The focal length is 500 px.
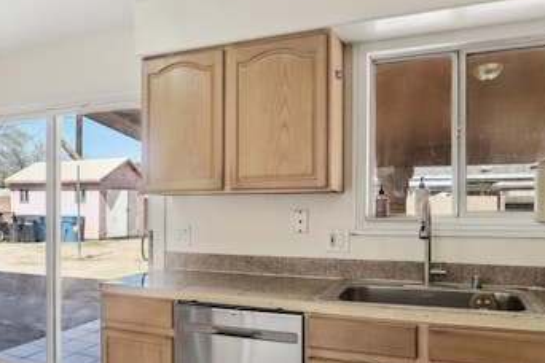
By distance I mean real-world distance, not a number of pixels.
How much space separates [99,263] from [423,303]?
7.18ft

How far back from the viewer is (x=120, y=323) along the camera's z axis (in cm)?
250

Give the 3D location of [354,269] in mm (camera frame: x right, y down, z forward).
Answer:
(423, 467, 2687)

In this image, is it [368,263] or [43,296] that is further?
[43,296]

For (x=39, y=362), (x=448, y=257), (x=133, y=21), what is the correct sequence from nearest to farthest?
1. (x=448, y=257)
2. (x=133, y=21)
3. (x=39, y=362)

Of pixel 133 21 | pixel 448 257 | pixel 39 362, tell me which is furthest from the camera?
pixel 39 362

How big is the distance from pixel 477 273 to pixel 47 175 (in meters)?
2.91

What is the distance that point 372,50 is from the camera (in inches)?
106

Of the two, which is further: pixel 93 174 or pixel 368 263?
pixel 93 174

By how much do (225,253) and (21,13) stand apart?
1875 millimetres

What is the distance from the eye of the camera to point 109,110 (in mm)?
3386

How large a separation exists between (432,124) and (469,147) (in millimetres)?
214

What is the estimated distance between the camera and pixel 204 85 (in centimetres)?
265

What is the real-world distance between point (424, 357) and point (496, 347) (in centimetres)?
26

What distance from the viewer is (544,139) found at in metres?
2.60

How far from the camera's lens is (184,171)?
270 cm

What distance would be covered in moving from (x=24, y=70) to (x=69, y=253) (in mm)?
1406

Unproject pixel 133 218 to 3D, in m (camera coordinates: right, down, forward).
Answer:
(-0.95, 0.25, 3.31)

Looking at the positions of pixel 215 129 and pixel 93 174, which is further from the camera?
pixel 93 174

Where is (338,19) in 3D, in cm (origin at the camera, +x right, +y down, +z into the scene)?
(30, -76, 240)

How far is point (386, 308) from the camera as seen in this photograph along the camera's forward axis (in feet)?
6.79

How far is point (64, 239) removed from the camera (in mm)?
3533

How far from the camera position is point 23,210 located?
369 cm
